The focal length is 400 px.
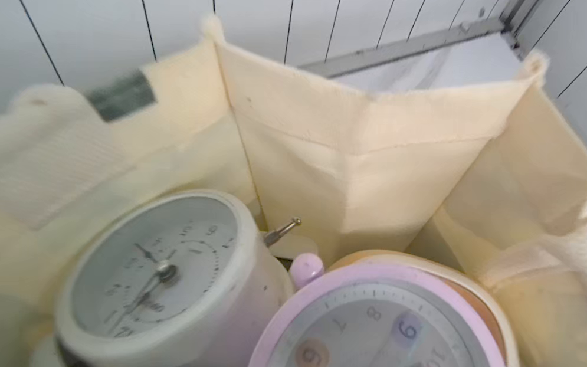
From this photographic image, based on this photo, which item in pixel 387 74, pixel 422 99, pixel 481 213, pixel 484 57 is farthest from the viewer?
pixel 484 57

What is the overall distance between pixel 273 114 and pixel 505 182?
0.336 ft

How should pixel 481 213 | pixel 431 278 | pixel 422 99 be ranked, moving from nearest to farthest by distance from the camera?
pixel 431 278 → pixel 422 99 → pixel 481 213

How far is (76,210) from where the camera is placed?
0.132 meters

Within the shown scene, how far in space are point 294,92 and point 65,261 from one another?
9.2 centimetres

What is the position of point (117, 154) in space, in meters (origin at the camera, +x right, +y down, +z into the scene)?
(-0.053, -0.007, 0.132)

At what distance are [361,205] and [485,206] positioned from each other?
5.9 cm

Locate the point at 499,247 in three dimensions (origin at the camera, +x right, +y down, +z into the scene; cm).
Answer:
(9.8, 2.9, 17.6)

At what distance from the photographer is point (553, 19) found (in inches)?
21.78

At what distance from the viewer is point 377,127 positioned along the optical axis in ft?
0.492

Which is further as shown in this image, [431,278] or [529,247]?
[529,247]

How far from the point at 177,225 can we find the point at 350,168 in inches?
2.83

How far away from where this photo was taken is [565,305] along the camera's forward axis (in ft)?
0.473

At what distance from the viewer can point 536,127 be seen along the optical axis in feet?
0.475

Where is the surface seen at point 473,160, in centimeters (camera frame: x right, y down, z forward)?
(8.7, -1.0, 18.4)

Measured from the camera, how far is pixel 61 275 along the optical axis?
0.138 metres

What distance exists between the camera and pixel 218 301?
0.124 metres

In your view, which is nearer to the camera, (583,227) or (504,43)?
(583,227)

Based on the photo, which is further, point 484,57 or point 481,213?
point 484,57

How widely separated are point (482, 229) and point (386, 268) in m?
0.092

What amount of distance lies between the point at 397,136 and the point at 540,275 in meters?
0.082

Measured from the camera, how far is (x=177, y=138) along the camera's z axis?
0.481ft

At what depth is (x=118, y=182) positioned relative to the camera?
13.8 centimetres
